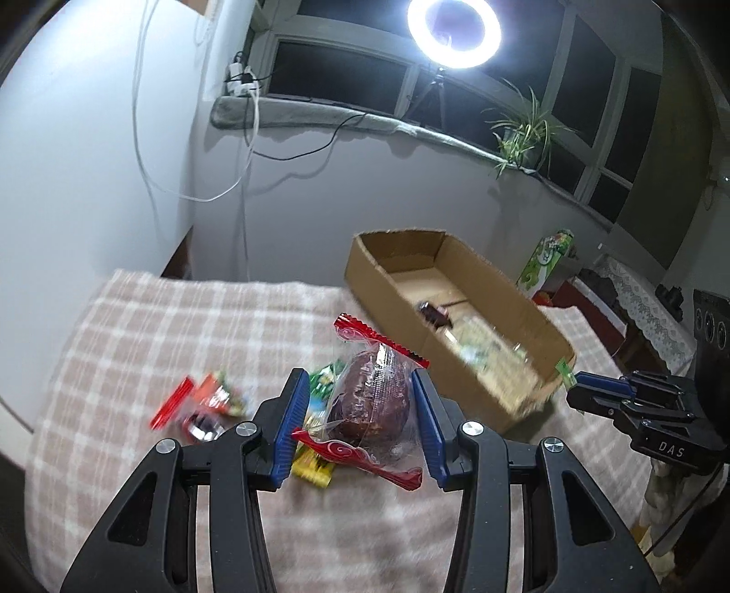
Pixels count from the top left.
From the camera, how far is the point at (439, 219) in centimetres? Around 75 centimetres.
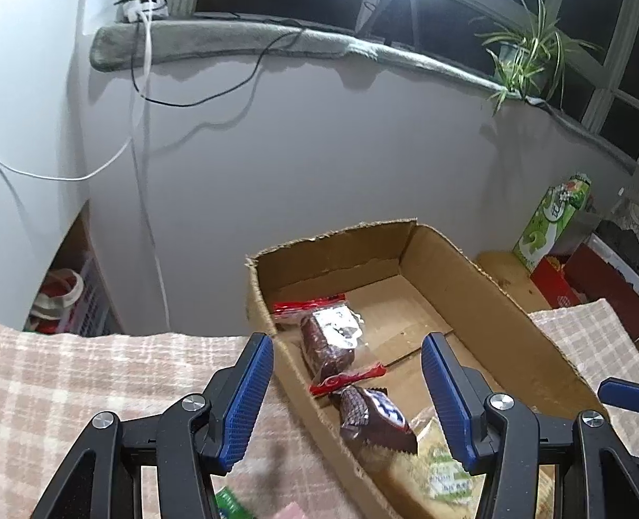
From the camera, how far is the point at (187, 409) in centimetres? Around 7 centimetres.
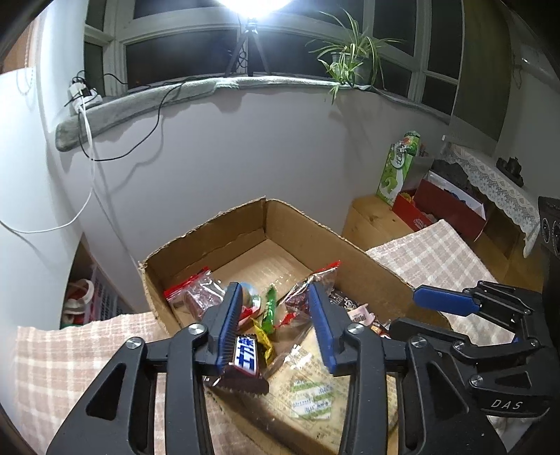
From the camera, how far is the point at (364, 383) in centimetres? Around 5 centimetres.
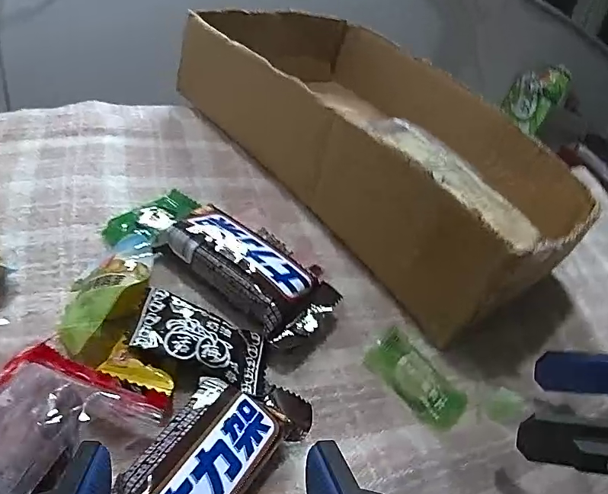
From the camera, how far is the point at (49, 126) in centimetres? Around 25 centimetres.
